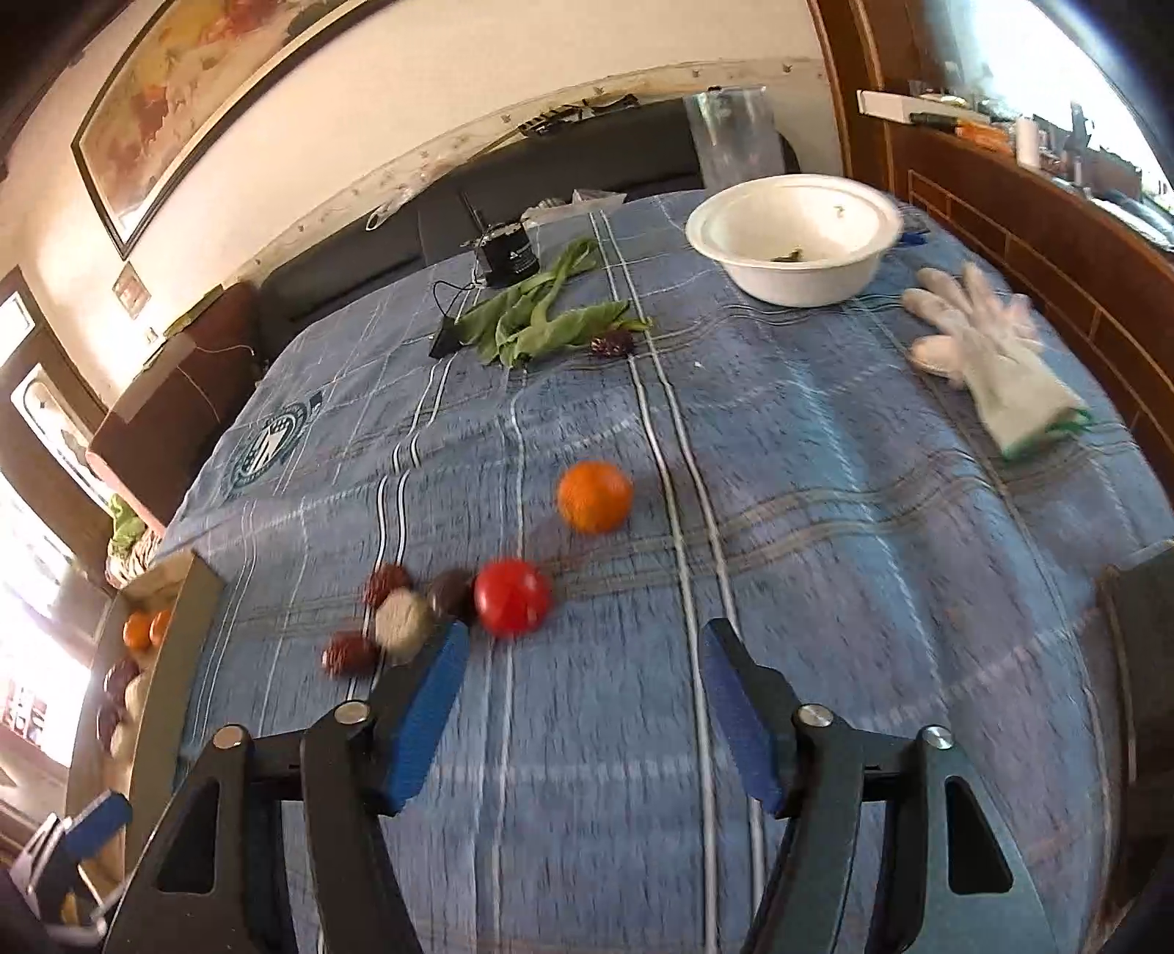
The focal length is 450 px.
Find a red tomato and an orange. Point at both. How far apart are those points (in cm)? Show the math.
Red tomato: at (511, 594), depth ≈ 16.5 cm
Orange: at (593, 492), depth ≈ 18.0 cm
Offset across the image ≈ 5.0 cm
Depth offset = 18.0 − 16.5 = 1.5 cm
Straight-line distance = √(offset across the image² + depth offset²) = √(5.0² + 1.5²) = 5.2 cm
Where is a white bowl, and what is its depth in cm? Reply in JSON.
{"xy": [841, 223], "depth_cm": 24.1}
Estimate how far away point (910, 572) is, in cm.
13.4
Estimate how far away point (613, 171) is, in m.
0.94
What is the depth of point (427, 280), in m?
0.53
